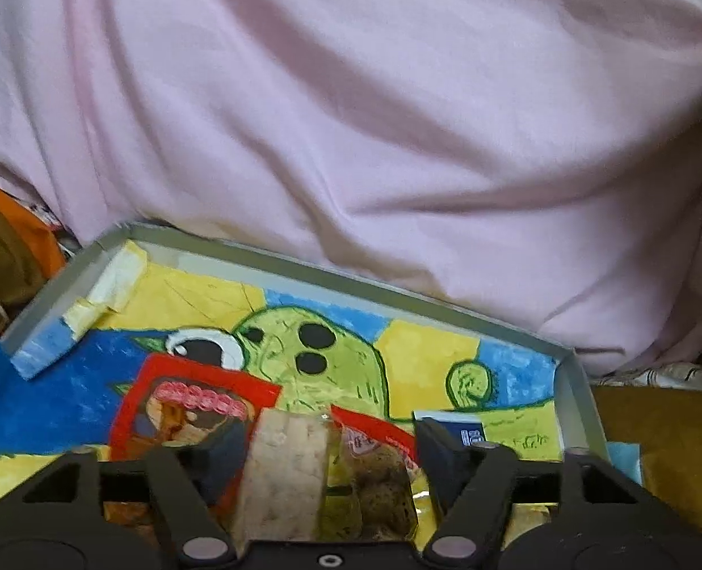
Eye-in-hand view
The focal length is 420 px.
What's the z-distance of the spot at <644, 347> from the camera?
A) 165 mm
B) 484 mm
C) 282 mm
C
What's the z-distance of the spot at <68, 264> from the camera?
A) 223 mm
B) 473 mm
A
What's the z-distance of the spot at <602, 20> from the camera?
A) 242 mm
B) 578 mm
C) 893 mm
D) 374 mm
A
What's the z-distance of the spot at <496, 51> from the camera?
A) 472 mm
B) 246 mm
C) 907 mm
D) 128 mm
B
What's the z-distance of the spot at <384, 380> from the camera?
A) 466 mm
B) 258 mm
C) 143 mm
B
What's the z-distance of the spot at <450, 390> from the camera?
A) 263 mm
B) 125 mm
A
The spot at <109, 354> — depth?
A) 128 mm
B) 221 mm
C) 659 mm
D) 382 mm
B
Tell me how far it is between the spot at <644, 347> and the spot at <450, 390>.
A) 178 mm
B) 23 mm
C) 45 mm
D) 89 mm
A
